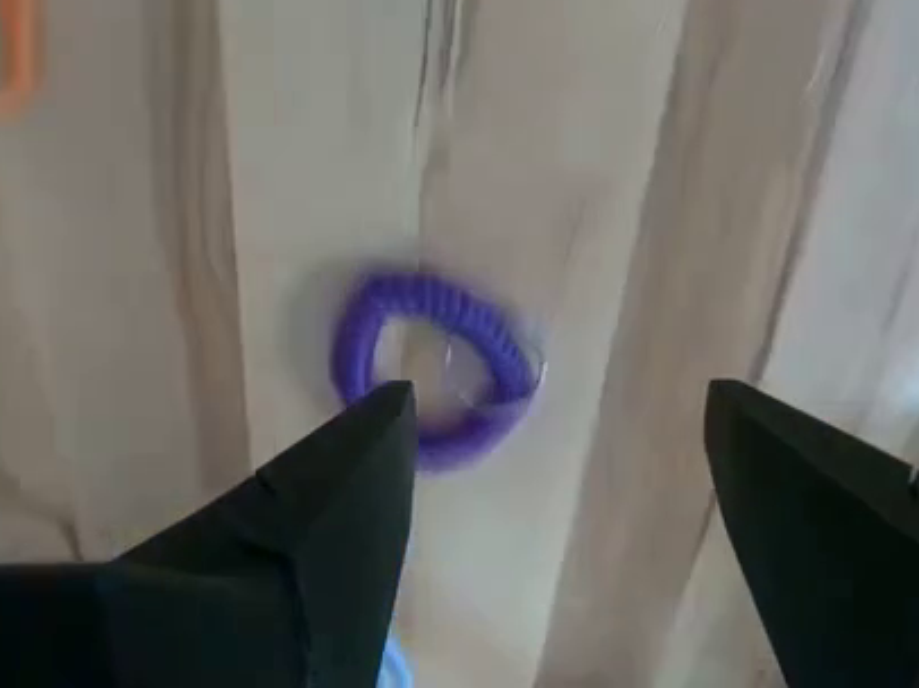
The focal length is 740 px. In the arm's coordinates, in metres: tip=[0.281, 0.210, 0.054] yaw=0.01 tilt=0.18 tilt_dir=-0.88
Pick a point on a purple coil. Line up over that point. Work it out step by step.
Purple coil: pixel (417, 295)
Where the gripper would land: (522, 228)
Offset right in the picture ≈ -0.024 m
Offset up in the picture ≈ -0.014 m
Picture right, in the arm's axes = (cos(yaw), sin(yaw)) = (cos(0.01), sin(0.01)) = (1.000, 0.010)
Picture up, in the arm's axes = (-sin(yaw), cos(yaw)) = (-0.010, 1.000)
Move = offset right × picture right + offset up × picture up = -0.024 × (1.000, 0.010) + (-0.014) × (-0.010, 1.000) = (-0.024, -0.014) m
Goal = tip + move = (0.281, 0.210) + (-0.024, -0.014) = (0.257, 0.196) m
Length of the move = √((-0.024)² + (-0.014)²) = 0.028 m
Lined up already (within 0.02 m)? 0.028 ≥ 0.02, so no
